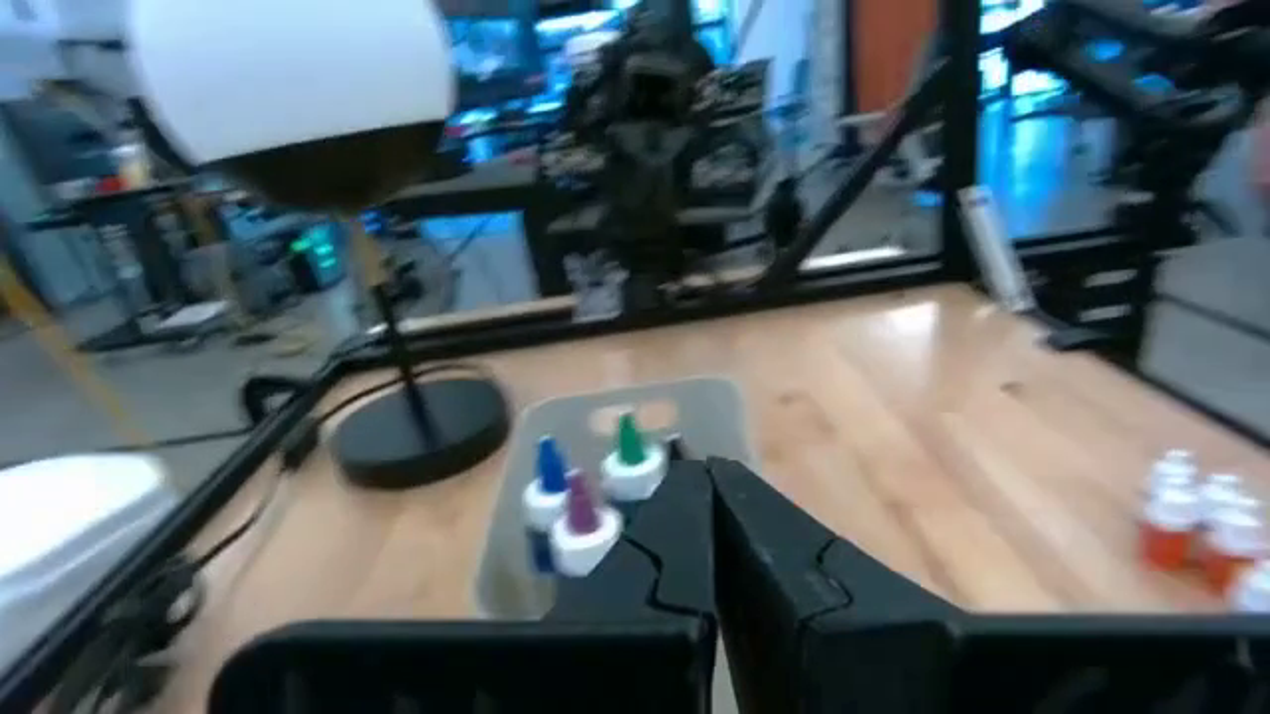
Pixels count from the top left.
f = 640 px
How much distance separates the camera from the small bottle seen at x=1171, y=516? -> 0.313 m
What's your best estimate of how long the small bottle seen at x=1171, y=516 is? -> 0.042 m
